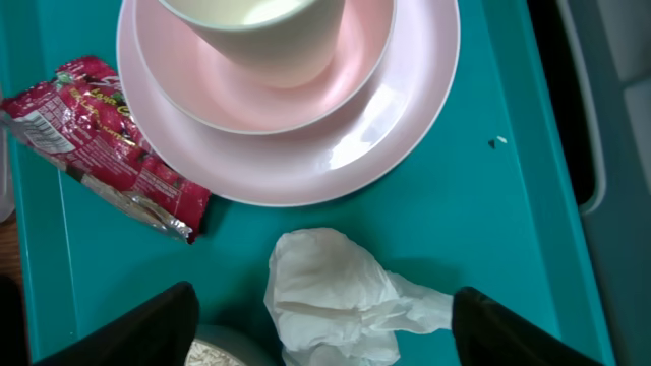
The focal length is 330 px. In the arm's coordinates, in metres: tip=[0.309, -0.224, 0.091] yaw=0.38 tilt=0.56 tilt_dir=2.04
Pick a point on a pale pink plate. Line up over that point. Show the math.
Pale pink plate: at (297, 168)
Going straight down, the gripper lands at: (330, 270)
Error right in the picture ≈ -0.021 m
Error up in the picture ≈ 0.050 m
Picture right, in the arm's axes = (cos(yaw), sin(yaw)) = (cos(0.38), sin(0.38)) = (0.929, 0.371)
Picture up, in the arm's axes = (-sin(yaw), cos(yaw)) = (-0.371, 0.929)
Move = error right × picture right + error up × picture up = -0.021 × (0.929, 0.371) + 0.050 × (-0.371, 0.929) = (-0.038, 0.039) m
Target = tip + move = (0.309, -0.224) + (-0.038, 0.039) = (0.271, -0.185) m
Length of the move = √((-0.038)² + 0.039²) = 0.054 m
Lined up before moving (within 0.02 m)? 0.054 ≥ 0.02, so no
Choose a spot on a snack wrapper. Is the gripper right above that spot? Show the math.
Snack wrapper: at (66, 117)
Going straight down, the gripper lands at: (330, 270)
Error right in the picture ≈ -0.153 m
Error up in the picture ≈ 0.078 m
Picture right, in the arm's axes = (cos(yaw), sin(yaw)) = (cos(0.38), sin(0.38)) = (0.929, 0.371)
Picture up, in the arm's axes = (-sin(yaw), cos(yaw)) = (-0.371, 0.929)
Move = error right × picture right + error up × picture up = -0.153 × (0.929, 0.371) + 0.078 × (-0.371, 0.929) = (-0.171, 0.016) m
Target = tip + move = (0.309, -0.224) + (-0.171, 0.016) = (0.138, -0.208) m
Length of the move = √((-0.171)² + 0.016²) = 0.172 m
Lined up (within 0.02 m)? 0.172 ≥ 0.02, so no
